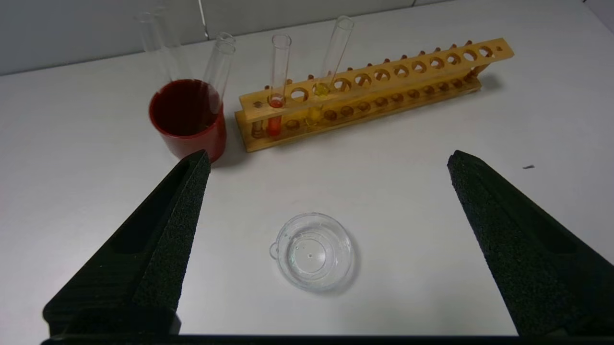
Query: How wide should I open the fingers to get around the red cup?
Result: about 2.7 inches
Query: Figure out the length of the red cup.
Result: about 4.2 inches
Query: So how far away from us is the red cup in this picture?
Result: about 15.1 inches
